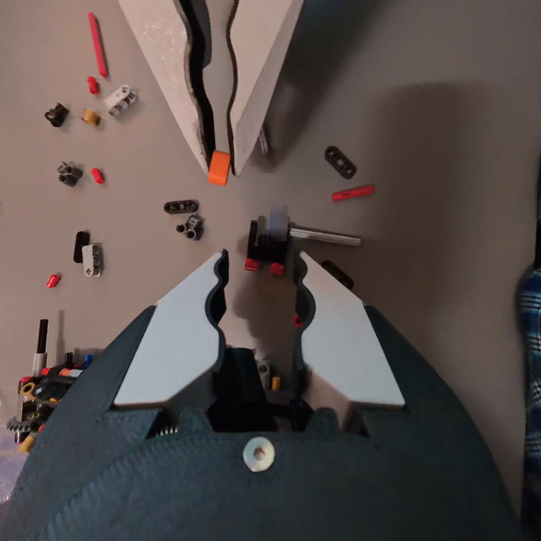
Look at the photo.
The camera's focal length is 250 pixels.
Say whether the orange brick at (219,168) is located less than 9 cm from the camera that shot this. No
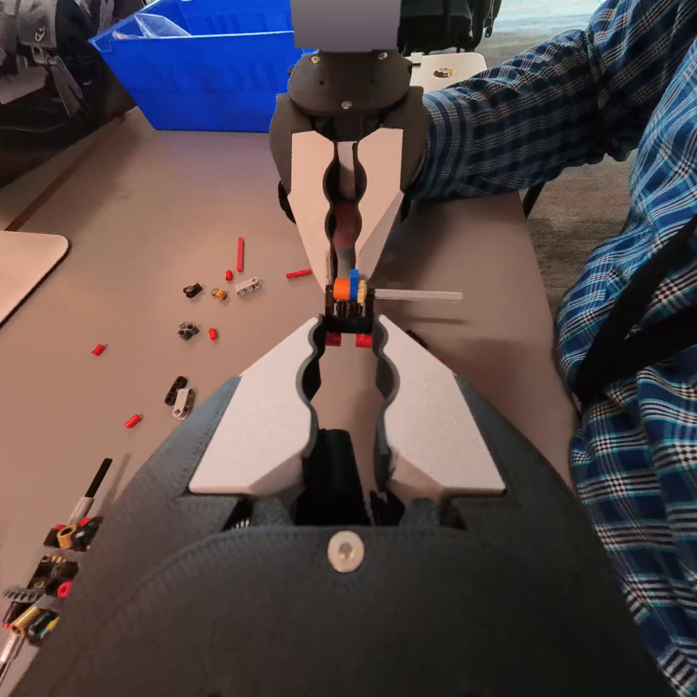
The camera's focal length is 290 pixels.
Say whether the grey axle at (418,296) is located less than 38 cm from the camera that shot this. Yes
